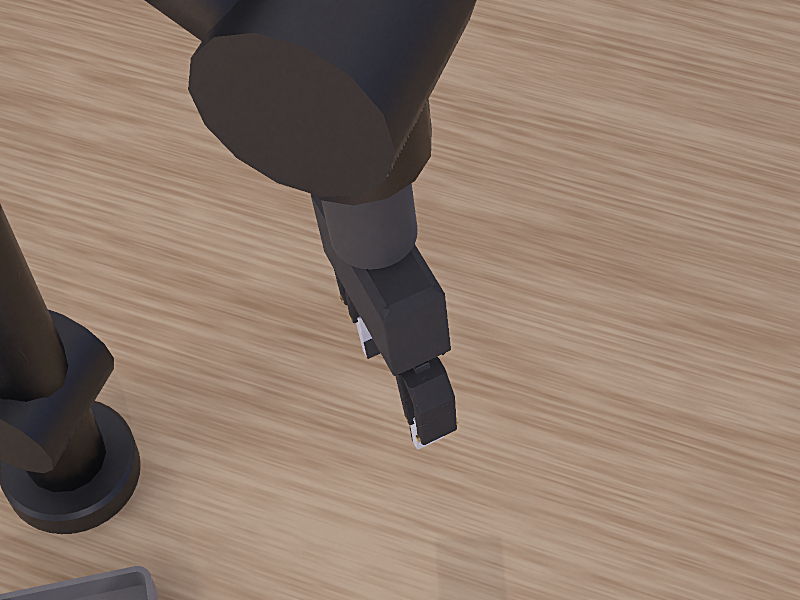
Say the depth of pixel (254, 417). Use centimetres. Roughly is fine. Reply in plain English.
About 119 centimeters.
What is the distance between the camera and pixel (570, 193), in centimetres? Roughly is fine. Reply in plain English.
It's about 133 centimeters away.
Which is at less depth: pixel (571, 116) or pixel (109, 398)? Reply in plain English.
Going with pixel (109, 398).
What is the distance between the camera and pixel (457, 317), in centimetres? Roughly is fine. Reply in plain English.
Estimated at 125 centimeters.
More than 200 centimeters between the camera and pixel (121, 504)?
Nope
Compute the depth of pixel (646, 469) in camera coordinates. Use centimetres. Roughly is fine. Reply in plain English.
Somewhere near 116 centimeters.
